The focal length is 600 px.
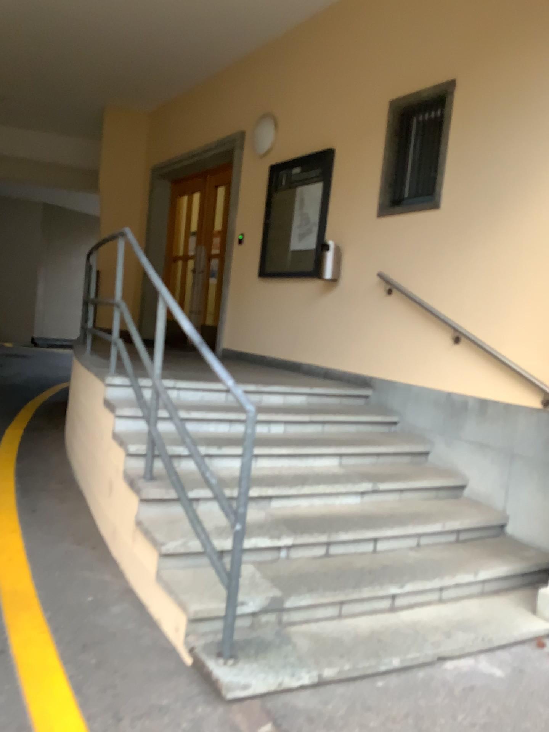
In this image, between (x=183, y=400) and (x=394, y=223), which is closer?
(x=183, y=400)

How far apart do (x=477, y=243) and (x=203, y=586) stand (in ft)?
9.01

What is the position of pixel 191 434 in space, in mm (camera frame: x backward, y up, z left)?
(-3553, -450, 481)

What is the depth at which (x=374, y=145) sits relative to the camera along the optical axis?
4.82 metres

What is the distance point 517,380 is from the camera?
365cm

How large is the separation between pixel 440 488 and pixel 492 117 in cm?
242

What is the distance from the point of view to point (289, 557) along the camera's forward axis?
2916 mm

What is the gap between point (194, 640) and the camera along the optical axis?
2426 mm

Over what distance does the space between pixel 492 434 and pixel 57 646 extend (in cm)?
267

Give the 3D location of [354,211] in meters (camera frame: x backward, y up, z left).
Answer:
(-4.95, 1.20, -0.66)

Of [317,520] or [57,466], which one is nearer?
[317,520]

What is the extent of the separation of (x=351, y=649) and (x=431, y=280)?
262 centimetres

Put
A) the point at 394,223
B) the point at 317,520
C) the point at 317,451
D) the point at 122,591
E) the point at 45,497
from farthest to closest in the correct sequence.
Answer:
the point at 394,223, the point at 45,497, the point at 317,451, the point at 317,520, the point at 122,591

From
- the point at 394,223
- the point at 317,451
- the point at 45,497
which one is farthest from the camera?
the point at 394,223

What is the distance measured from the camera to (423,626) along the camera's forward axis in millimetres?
2746

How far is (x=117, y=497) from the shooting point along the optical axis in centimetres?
316

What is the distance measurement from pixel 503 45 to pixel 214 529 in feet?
11.3

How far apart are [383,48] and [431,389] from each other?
2726 millimetres

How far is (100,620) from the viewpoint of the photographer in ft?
8.71

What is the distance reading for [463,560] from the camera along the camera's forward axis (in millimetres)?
3254

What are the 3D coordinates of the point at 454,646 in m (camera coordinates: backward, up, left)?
(-2.66, -1.27, -0.80)

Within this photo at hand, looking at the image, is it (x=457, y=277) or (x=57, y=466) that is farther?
(x=57, y=466)

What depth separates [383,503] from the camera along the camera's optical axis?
11.6ft
